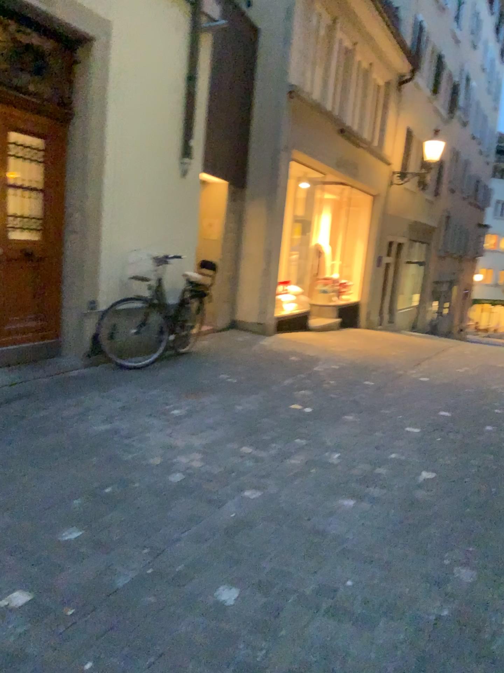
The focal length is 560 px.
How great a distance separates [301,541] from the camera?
8.23ft

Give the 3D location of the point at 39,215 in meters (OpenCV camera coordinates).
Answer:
(-1.86, -0.99, 4.91)

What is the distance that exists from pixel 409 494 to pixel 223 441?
4.05 feet

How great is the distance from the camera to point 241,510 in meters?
2.77

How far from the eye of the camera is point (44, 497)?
106 inches

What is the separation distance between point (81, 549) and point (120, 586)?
293 millimetres

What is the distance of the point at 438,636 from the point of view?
76.7 inches

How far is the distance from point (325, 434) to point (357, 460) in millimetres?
518

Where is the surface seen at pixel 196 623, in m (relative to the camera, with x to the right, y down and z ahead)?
(-0.19, 1.01, 1.93)

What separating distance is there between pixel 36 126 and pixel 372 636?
4.56 metres

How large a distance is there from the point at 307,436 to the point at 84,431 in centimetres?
153

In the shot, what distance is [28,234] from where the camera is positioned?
4.79 metres

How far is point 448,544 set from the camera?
2.58 metres

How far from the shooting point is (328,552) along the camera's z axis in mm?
2438

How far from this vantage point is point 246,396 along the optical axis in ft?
15.9

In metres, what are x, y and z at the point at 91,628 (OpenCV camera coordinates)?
(-0.53, 1.00, 1.87)

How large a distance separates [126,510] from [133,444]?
84 cm

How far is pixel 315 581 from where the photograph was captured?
221 centimetres
